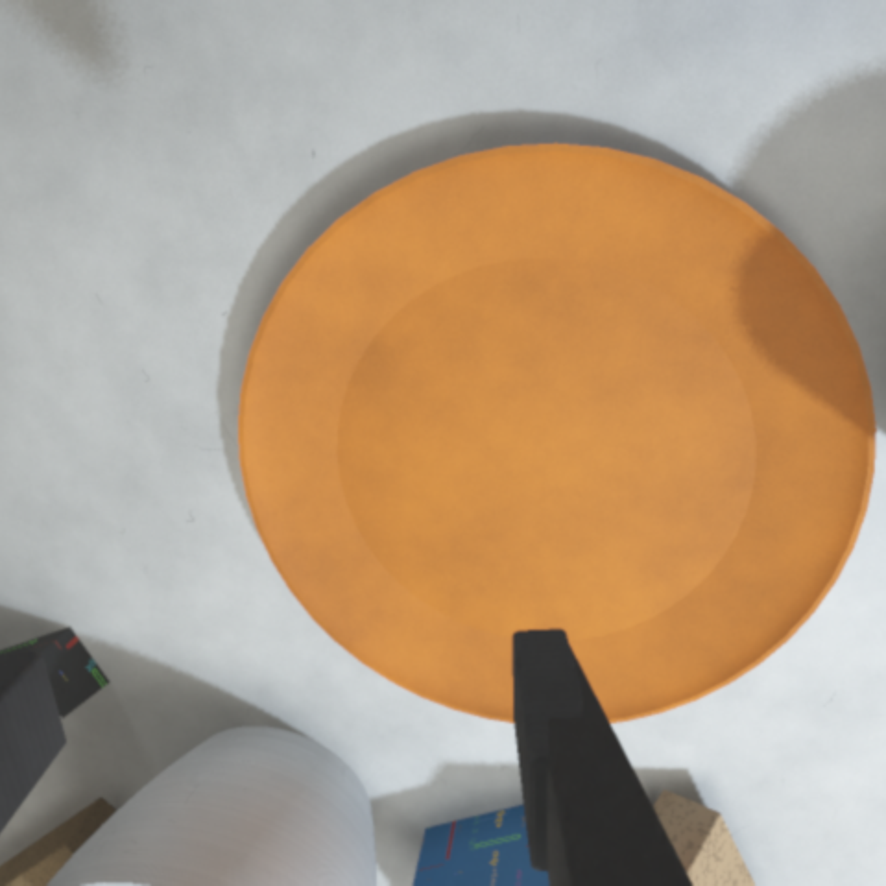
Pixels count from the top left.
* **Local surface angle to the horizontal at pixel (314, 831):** 78 degrees
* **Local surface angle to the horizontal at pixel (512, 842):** 90 degrees
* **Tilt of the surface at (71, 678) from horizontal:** 90 degrees
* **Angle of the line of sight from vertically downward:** 24 degrees
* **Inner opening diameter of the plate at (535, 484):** 0.23m
